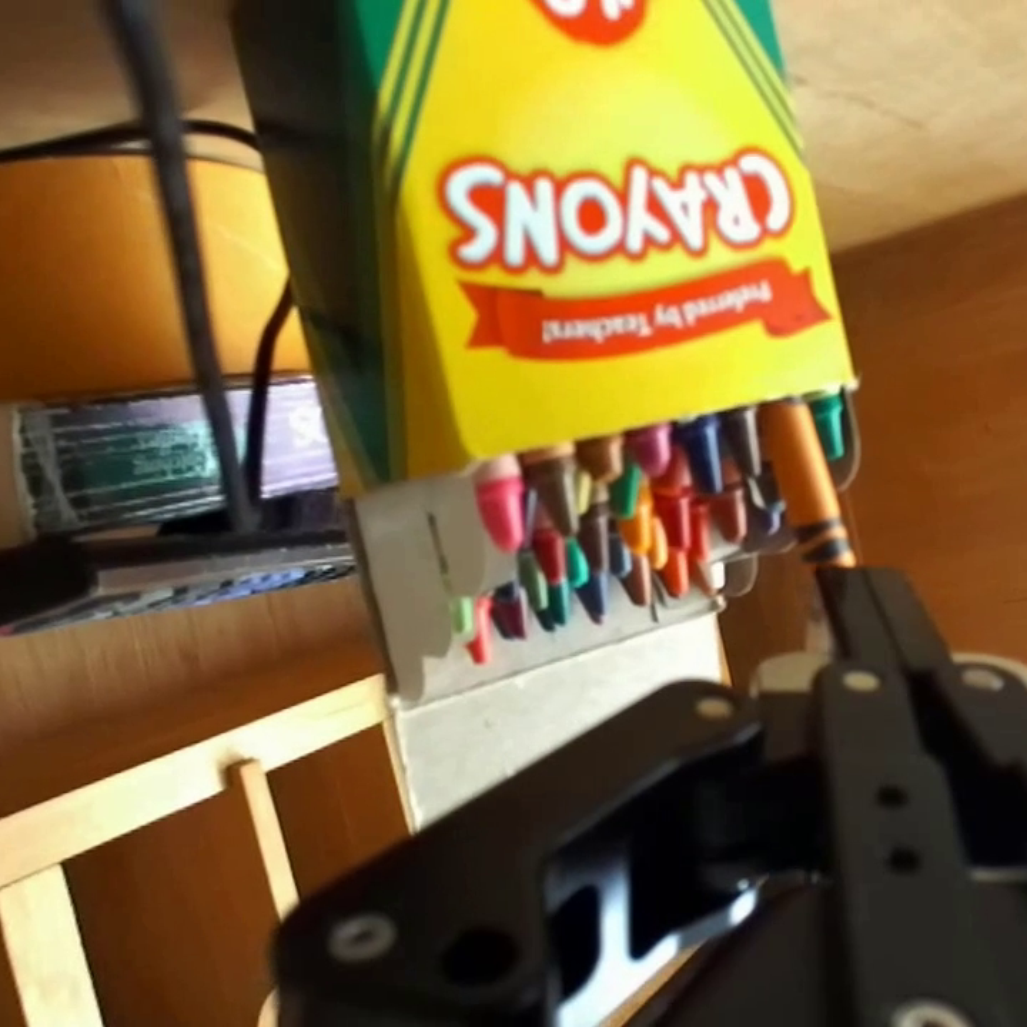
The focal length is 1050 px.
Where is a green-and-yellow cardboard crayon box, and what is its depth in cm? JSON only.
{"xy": [538, 176], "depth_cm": 14.6}
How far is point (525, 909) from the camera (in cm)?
9.0
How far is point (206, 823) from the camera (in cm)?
34.7
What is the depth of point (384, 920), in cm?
8.7
